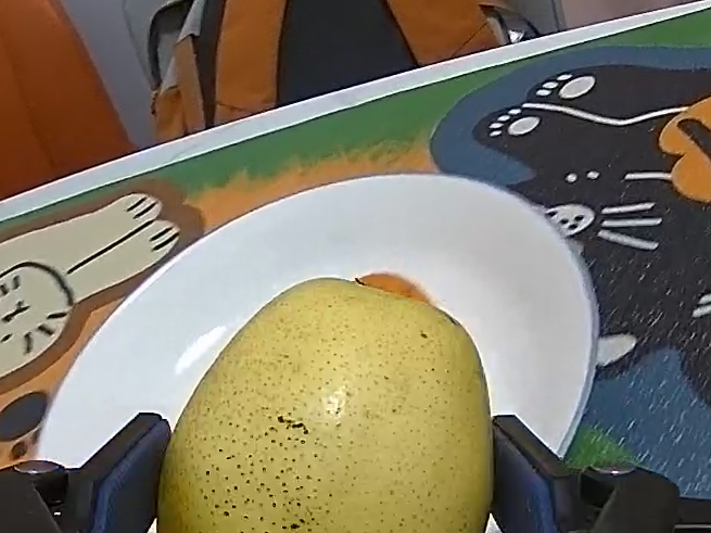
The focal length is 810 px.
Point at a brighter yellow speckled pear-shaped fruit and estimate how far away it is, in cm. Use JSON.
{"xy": [327, 476], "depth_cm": 11.1}
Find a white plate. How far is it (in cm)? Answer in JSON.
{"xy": [471, 245], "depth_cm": 29.7}
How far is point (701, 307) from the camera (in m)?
0.26
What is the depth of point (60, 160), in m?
1.11
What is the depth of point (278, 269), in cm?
34.0
